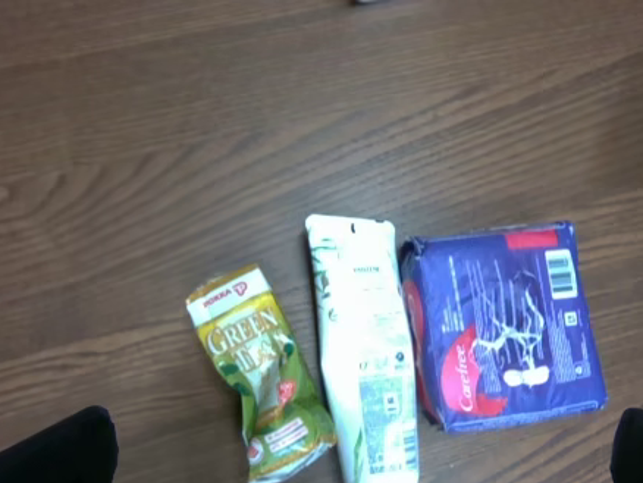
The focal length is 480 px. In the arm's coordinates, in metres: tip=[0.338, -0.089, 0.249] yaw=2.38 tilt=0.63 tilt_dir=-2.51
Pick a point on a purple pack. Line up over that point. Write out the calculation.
Purple pack: pixel (510, 373)
Where the gripper would land: (311, 372)
Offset right in the image ≈ 0.126 m
Offset up in the image ≈ 0.001 m
Image right, in the arm's axes = (cos(yaw), sin(yaw)) = (cos(2.38), sin(2.38)) = (-0.724, 0.690)
Image up, in the arm's axes = (-sin(yaw), cos(yaw)) = (-0.690, -0.724)
Move = offset right × image right + offset up × image up = 0.126 × (-0.724, 0.690) + 0.001 × (-0.690, -0.724) = (-0.092, 0.086) m
Goal = tip + move = (0.338, -0.089) + (-0.092, 0.086) = (0.246, -0.003) m
Distance to move = √((-0.092)² + 0.086²) = 0.126 m
Lined up before the move (within 0.02 m)? 0.126 ≥ 0.02, so no
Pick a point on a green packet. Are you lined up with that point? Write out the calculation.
Green packet: pixel (245, 335)
Where the gripper would land: (311, 372)
Offset right in the image ≈ -0.041 m
Offset up in the image ≈ 0.023 m
Image right, in the arm's axes = (cos(yaw), sin(yaw)) = (cos(2.38), sin(2.38)) = (-0.724, 0.690)
Image up, in the arm's axes = (-sin(yaw), cos(yaw)) = (-0.690, -0.724)
Move = offset right × image right + offset up × image up = -0.041 × (-0.724, 0.690) + 0.023 × (-0.690, -0.724) = (0.014, -0.045) m
Goal = tip + move = (0.338, -0.089) + (0.014, -0.045) = (0.352, -0.134) m
Distance to move = √(0.014² + (-0.045)²) = 0.047 m
Lined up (within 0.02 m)? 0.047 ≥ 0.02, so no
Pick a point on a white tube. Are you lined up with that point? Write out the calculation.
White tube: pixel (366, 357)
Where the gripper would land: (311, 372)
Offset right in the image ≈ 0.036 m
Offset up in the image ≈ 0.010 m
Image right, in the arm's axes = (cos(yaw), sin(yaw)) = (cos(2.38), sin(2.38)) = (-0.724, 0.690)
Image up, in the arm's axes = (-sin(yaw), cos(yaw)) = (-0.690, -0.724)
Move = offset right × image right + offset up × image up = 0.036 × (-0.724, 0.690) + 0.010 × (-0.690, -0.724) = (-0.033, 0.018) m
Goal = tip + move = (0.338, -0.089) + (-0.033, 0.018) = (0.305, -0.071) m
Distance to move = √((-0.033)² + 0.018²) = 0.038 m
Lined up (within 0.02 m)? 0.038 ≥ 0.02, so no
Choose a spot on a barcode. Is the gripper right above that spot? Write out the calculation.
Barcode: pixel (562, 276)
Where the gripper would land: (311, 372)
Offset right in the image ≈ 0.166 m
Offset up in the image ≈ 0.065 m
Image right, in the arm's axes = (cos(yaw), sin(yaw)) = (cos(2.38), sin(2.38)) = (-0.724, 0.690)
Image up, in the arm's axes = (-sin(yaw), cos(yaw)) = (-0.690, -0.724)
Move = offset right × image right + offset up × image up = 0.166 × (-0.724, 0.690) + 0.065 × (-0.690, -0.724) = (-0.165, 0.067) m
Goal = tip + move = (0.338, -0.089) + (-0.165, 0.067) = (0.173, -0.022) m
Distance to move = √((-0.165)² + 0.067²) = 0.178 m
Lined up (within 0.02 m)? 0.178 ≥ 0.02, so no
